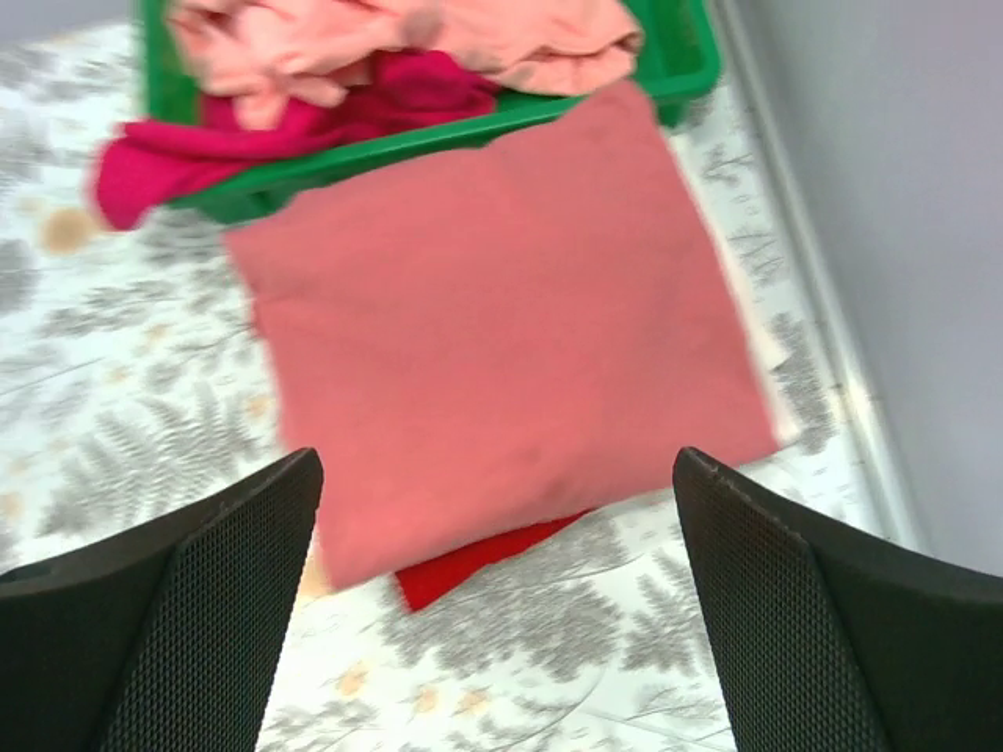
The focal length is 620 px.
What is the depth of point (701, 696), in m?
0.349
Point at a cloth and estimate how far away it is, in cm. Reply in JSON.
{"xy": [159, 163], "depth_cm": 37.4}
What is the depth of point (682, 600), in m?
0.361
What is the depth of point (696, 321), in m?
0.330
